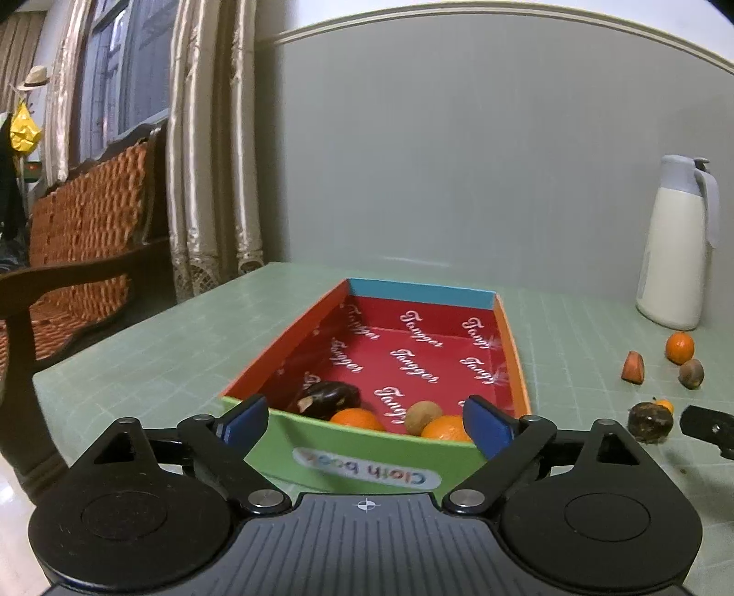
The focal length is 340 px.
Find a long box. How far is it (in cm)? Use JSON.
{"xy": [363, 454], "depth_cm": 15.6}
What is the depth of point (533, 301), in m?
0.480
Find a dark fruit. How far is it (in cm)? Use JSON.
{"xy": [326, 399], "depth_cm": 21.7}
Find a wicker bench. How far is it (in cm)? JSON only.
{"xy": [78, 243], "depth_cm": 85.1}
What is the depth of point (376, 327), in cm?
38.8
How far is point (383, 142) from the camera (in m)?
0.593
